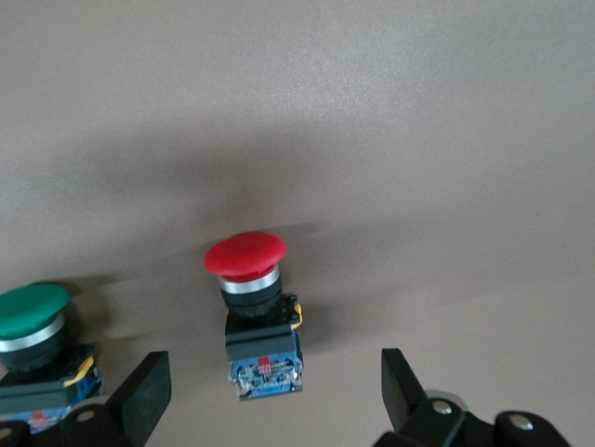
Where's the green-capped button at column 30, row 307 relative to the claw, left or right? left
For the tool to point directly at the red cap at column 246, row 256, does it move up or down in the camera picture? up
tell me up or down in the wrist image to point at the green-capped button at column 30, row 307 up
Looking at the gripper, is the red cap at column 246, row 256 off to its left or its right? left
